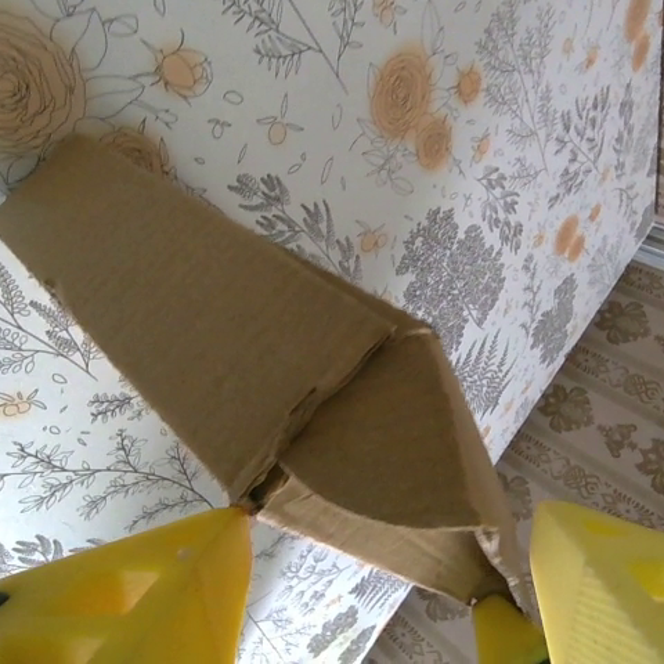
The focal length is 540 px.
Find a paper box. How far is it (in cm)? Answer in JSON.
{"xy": [316, 397], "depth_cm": 9.2}
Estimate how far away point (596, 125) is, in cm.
44.8
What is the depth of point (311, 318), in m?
0.101
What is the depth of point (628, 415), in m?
0.670
